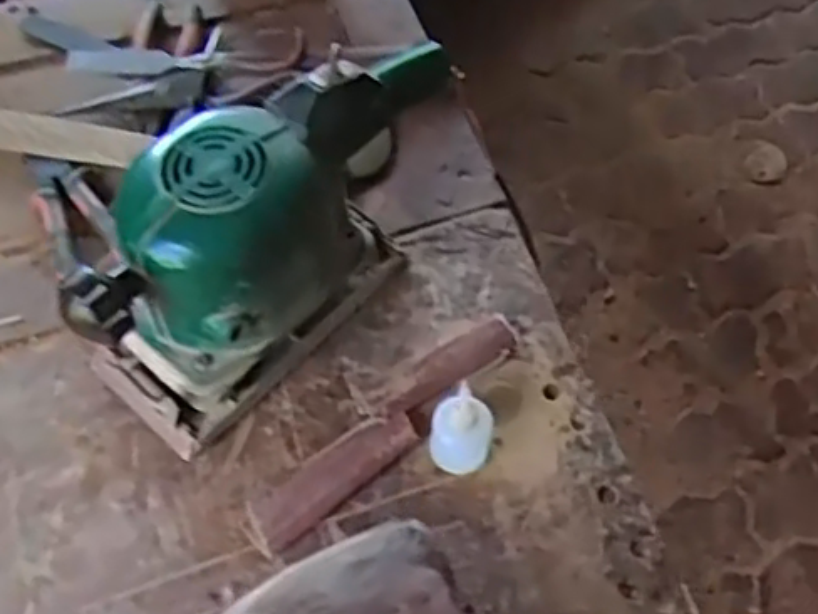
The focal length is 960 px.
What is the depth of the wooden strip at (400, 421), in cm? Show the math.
Opposite edges: (261, 541), (509, 323)
Actual size ≈ 22.0 cm
Size in the image = √((509 − 261)² + (541 − 323)²) = 330 px
Depth = focal length × actual size ÷ size in the image = 960 × 22.0 ÷ 330 = 64.0 cm
